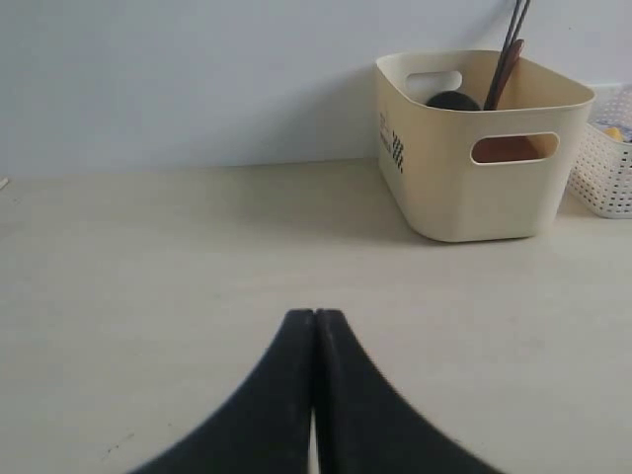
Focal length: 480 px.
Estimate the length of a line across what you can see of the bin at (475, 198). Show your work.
True span ≈ 23.1 cm
Edge pixels: (378, 146), (577, 146)
Span in the image = 577 - 378 = 199 px
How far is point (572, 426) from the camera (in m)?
0.32
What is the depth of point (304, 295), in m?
0.44
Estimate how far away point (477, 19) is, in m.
0.61
